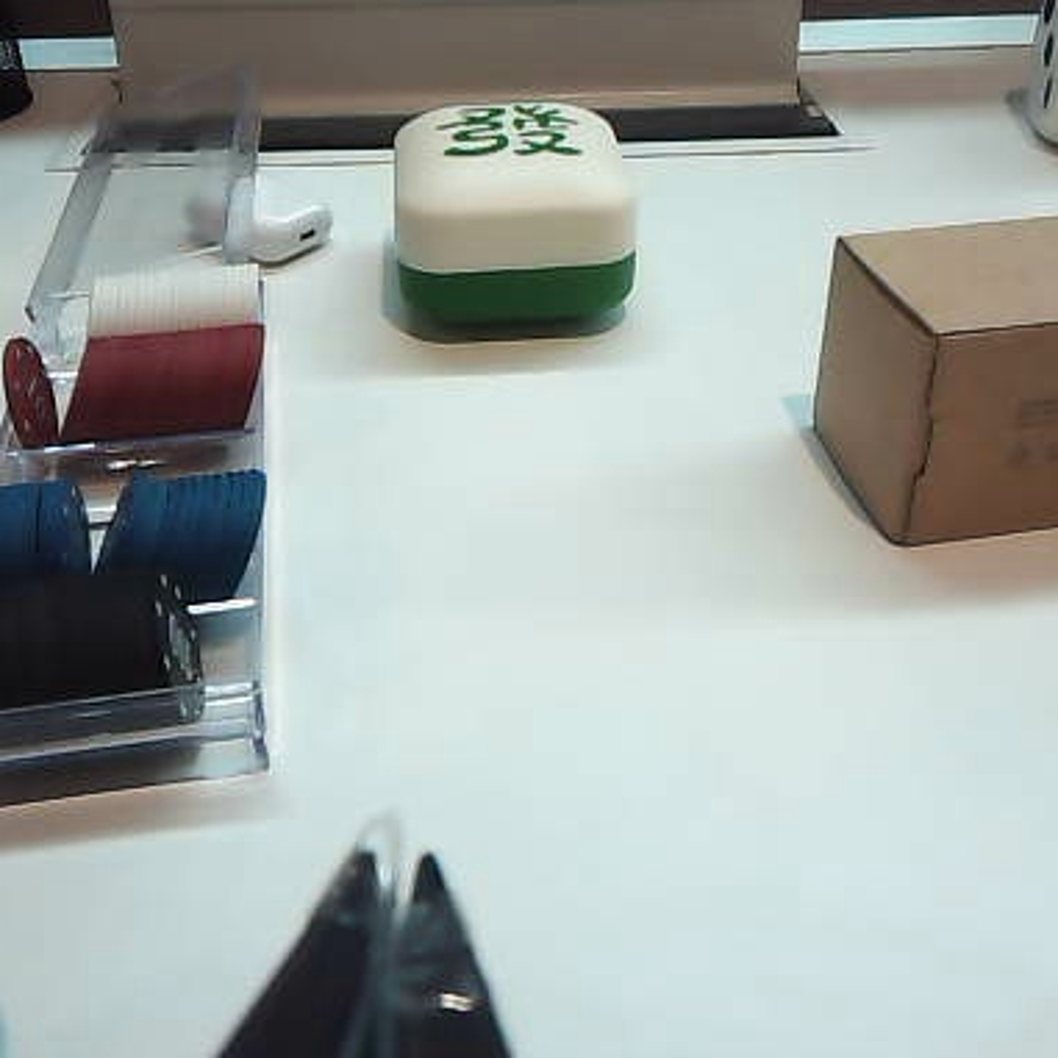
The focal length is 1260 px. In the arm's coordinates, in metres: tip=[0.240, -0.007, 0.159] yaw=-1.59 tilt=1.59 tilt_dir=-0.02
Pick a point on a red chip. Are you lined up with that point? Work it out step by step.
Red chip: at (23, 367)
Going straight down, the gripper lands: below the image
Gap right in the image ≈ -0.142 m
Gap up in the image ≈ 0.269 m
Image right, in the arm's axes = (cos(yaw), sin(yaw)) = (cos(-1.59), sin(-1.59)) = (-0.019, -1.000)
Image up, in the arm's axes = (-sin(yaw), cos(yaw)) = (1.000, -0.019)
Move = gap right × image right + gap up × image up = -0.142 × (-0.019, -1.000) + 0.269 × (1.000, -0.019) = (0.272, 0.137) m
Goal = tip + move = (0.240, -0.007) + (0.272, 0.137) = (0.512, 0.130) m
Distance to move = √(0.272² + 0.137²) = 0.305 m
Lined up (within 0.02 m)? 0.305 ≥ 0.02, so no
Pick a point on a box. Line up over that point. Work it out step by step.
Box: at (1053, 370)
Going straight down, the gripper lands: below the image
Gap right in the image ≈ 0.147 m
Gap up in the image ≈ 0.232 m
Image right, in the arm's axes = (cos(yaw), sin(yaw)) = (cos(-1.59), sin(-1.59)) = (-0.019, -1.000)
Image up, in the arm's axes = (-sin(yaw), cos(yaw)) = (1.000, -0.019)
Move = gap right × image right + gap up × image up = 0.147 × (-0.019, -1.000) + 0.232 × (1.000, -0.019) = (0.229, -0.151) m
Goal = tip + move = (0.240, -0.007) + (0.229, -0.151) = (0.469, -0.158) m
Distance to move = √(0.229² + (-0.151)²) = 0.274 m
Already lined up (within 0.02 m)? 0.274 ≥ 0.02, so no
